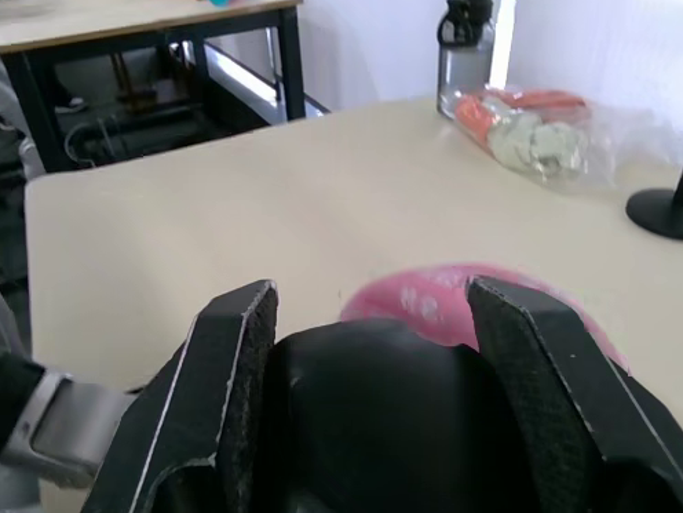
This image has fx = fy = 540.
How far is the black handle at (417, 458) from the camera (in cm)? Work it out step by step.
Physical size ≈ 3.4 cm
Edge pixels: (263, 458), (526, 458)
Apparent size = 526 - 263 = 263 px
Depth = focal length * physical size / apparent size = 540 * 3.4 / 263 = 7.0 cm
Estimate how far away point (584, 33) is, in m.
0.796
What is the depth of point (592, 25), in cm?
78.0
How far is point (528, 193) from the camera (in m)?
0.645
